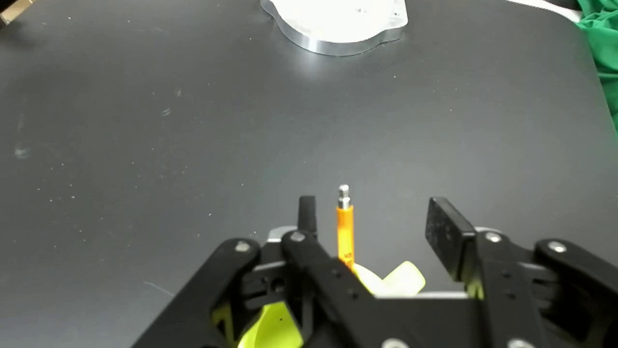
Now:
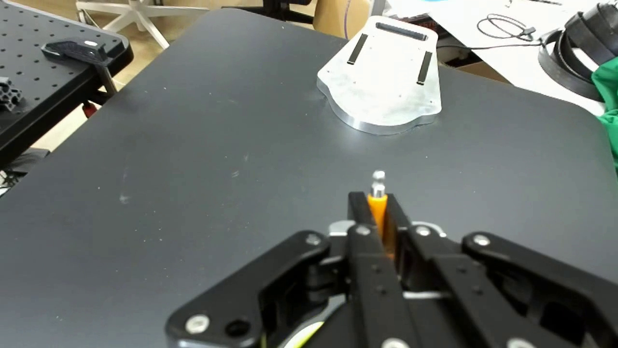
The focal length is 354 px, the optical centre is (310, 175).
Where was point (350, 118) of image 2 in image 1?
[305, 38]
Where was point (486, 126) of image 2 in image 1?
[459, 40]
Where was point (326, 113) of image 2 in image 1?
[275, 36]
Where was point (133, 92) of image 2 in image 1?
[26, 25]
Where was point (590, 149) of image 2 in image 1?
[571, 56]
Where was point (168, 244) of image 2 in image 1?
[83, 202]
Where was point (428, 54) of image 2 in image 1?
out of view
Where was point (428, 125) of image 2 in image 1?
[394, 42]
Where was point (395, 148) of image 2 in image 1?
[358, 70]
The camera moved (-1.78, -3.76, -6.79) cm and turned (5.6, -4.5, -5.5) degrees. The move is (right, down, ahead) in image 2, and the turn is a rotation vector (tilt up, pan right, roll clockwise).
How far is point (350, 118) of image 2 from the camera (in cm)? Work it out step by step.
In image 1: (305, 38)
Lens distortion: small
With the camera's turn undone = (305, 38) rotated by (-5.6, 4.5, 5.5) degrees = (344, 77)
Shift in y = 77 - 118 = -41 px
Pixels from centre = 77 - 175 = -98 px
Depth = (focal length · move down - pixels from centre · move ahead) / shift = (354 · (-3.76) - (-98) · (-6.79)) / (-41) = (-1331.04 - 665.42) / (-41) = -1996.46 / (-41) = 48.7 cm
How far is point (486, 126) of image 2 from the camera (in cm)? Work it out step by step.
In image 1: (459, 40)
Lens distortion: small
With the camera's turn undone = (459, 40) rotated by (-5.6, 4.5, 5.5) degrees = (499, 90)
Shift in y = 90 - 126 = -36 px
Pixels from centre = 90 - 175 = -85 px
Depth = (focal length · move down - pixels from centre · move ahead) / shift = (354 · (-3.76) - (-85) · (-6.79)) / (-36) = (-1331.04 - 577.15) / (-36) = -1908.19 / (-36) = 53.0 cm
